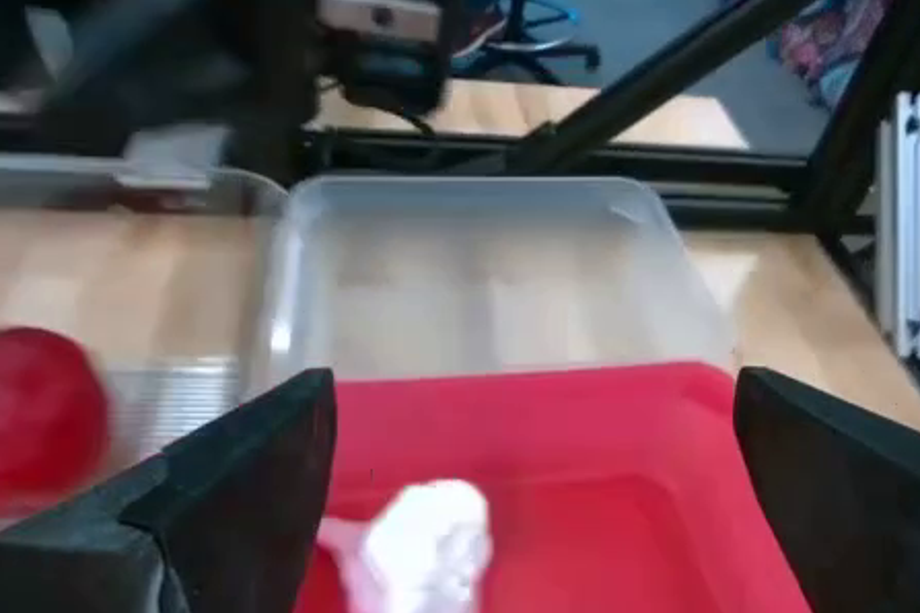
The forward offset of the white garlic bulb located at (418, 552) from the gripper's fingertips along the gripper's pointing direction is 7.3 centimetres.
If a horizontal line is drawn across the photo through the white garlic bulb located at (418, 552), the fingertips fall above it.
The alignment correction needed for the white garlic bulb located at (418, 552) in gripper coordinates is 2.8 centimetres to the left and 9.5 centimetres down.
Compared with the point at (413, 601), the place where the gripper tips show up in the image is higher.
